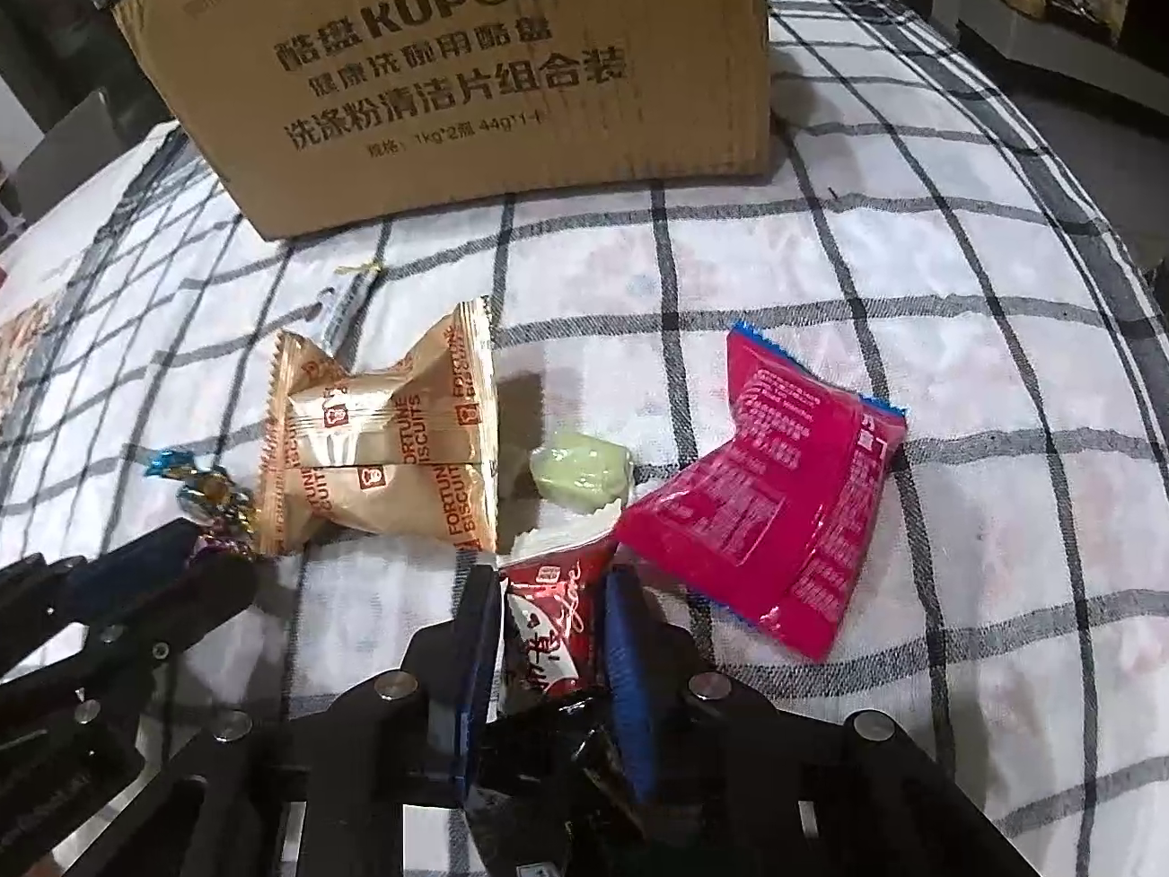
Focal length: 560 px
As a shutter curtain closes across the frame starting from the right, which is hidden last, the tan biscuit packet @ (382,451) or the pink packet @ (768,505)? the tan biscuit packet
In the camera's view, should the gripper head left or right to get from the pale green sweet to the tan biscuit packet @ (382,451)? left
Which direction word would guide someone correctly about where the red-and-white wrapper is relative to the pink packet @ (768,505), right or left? left
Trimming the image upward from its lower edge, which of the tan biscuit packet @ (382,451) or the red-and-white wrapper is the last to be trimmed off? the tan biscuit packet
